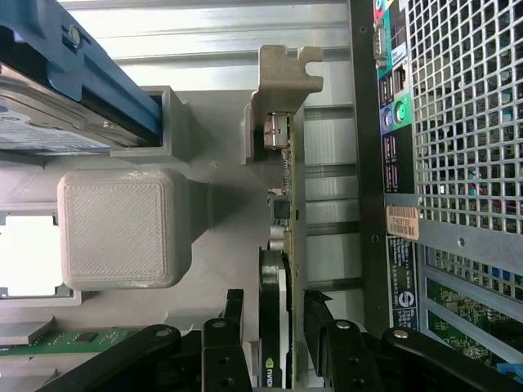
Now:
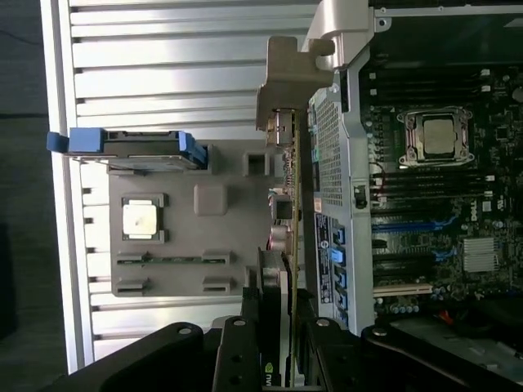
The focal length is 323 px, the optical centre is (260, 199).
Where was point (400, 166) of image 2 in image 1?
out of view
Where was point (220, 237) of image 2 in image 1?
[198, 285]
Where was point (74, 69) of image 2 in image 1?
out of view
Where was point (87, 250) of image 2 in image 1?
out of view
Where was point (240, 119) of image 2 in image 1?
[234, 53]
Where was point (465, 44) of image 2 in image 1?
out of view
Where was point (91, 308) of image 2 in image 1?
out of view
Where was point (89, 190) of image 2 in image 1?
out of view
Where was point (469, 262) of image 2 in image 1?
out of view
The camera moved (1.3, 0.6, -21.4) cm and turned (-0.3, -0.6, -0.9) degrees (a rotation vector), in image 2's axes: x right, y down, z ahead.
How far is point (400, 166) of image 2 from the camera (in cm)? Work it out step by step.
In image 1: out of view, so can't triangulate
Estimated depth ≈ 42.0 cm
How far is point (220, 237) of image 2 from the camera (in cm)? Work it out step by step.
In image 1: (198, 285)
Lens distortion: small
With the camera's turn undone = (198, 285) rotated by (0.3, 0.6, 0.9) degrees = (200, 282)
Disparity in y = 282 − 237 = 45 px
Pixels from centre = 282 − 199 = 83 px
Depth = (focal length × move down − pixels from centre × move ahead) ÷ disparity = (323 × 0.6 − 83 × (-21.4)) ÷ 45 = (193.8 − (-1776.2)) ÷ 45 = 1970 ÷ 45 = 43.8 cm
